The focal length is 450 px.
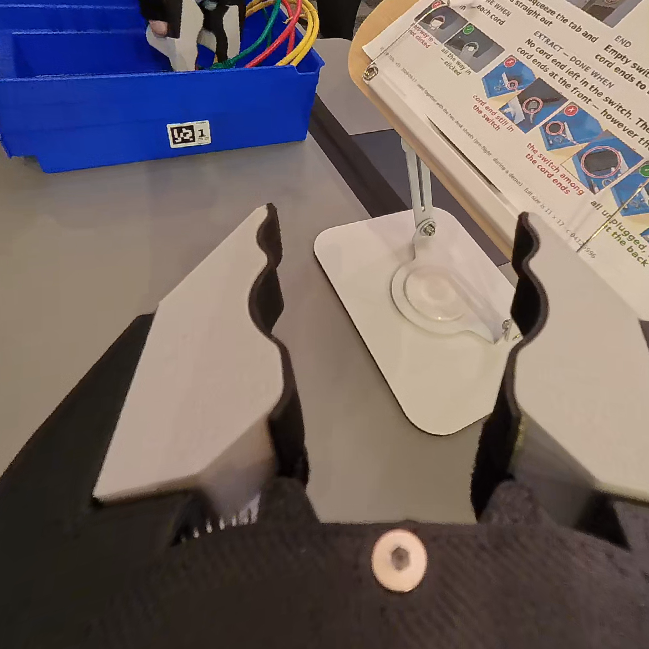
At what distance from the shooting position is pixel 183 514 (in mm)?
67

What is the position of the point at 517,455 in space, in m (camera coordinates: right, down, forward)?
(0.032, 0.021, 0.073)

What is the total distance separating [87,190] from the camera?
0.455 metres

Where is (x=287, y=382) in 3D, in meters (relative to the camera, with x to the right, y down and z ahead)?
(-0.005, 0.009, 0.080)

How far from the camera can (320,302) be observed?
402 mm

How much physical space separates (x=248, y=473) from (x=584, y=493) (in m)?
0.049

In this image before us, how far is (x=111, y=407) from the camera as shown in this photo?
3.16 inches

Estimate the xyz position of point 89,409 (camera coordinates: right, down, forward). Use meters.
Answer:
(-0.035, 0.012, 0.080)

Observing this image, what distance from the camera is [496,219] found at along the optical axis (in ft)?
0.727

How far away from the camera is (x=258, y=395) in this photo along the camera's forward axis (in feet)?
0.257

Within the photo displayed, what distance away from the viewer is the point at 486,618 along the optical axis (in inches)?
1.92

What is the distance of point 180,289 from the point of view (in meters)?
0.102

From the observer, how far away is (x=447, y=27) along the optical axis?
0.916 feet
